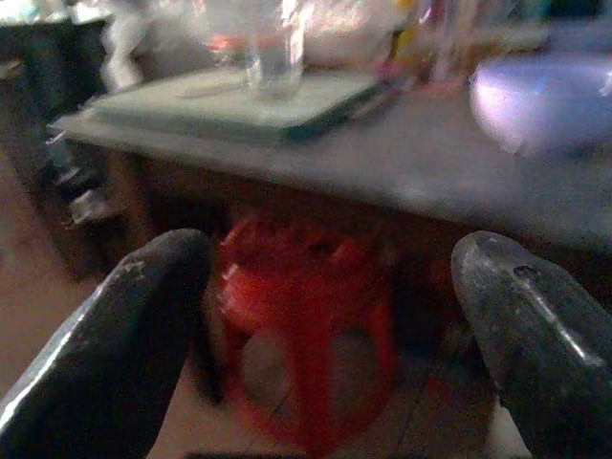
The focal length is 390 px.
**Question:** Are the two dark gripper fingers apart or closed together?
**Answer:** The two gripper fingers are apart.

**Question:** Would you say the point at (307,335) sits under 1000 mm away from the camera?
**Answer:** yes

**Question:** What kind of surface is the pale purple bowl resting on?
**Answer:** It is resting on a grey tabletop.

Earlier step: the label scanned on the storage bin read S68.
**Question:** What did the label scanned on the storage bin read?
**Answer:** The label on the storage bin read S68.

**Question:** Compute the norm of the vector from the point at (377,363) to the point at (307,335). (Unit: mm) Roughly is fine. Tell me briefly.
**Answer:** Roughly 395 mm.

**Question:** Next: the point at (505,87) or the point at (377,363), which is closer to the camera? Answer in a sentence.
**Answer:** The point at (505,87) sits closer.

**Question:** Looking at this photo, what's the depth of the point at (424,176)? (Unit: mm) Roughly is fine. Answer in a sentence.
**Answer:** Its depth is about 347 mm.

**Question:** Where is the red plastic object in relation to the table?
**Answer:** The red plastic object is under the table.

